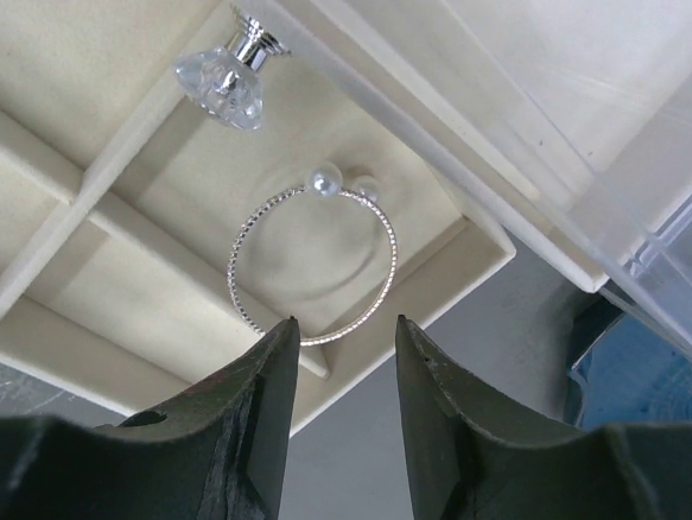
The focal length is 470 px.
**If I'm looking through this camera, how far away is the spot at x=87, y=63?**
The camera depth at the spot at x=87, y=63 is 12.3 cm.

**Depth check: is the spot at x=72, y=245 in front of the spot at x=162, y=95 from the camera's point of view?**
Nope

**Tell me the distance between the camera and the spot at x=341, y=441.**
In camera coordinates, the spot at x=341, y=441 has a depth of 23.9 cm.

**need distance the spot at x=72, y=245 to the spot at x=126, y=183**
distance from the spot at x=72, y=245 to the spot at x=126, y=183 is roughly 2.6 cm

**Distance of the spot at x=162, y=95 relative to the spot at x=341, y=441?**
A straight line from the spot at x=341, y=441 to the spot at x=162, y=95 would be 18.6 cm long.

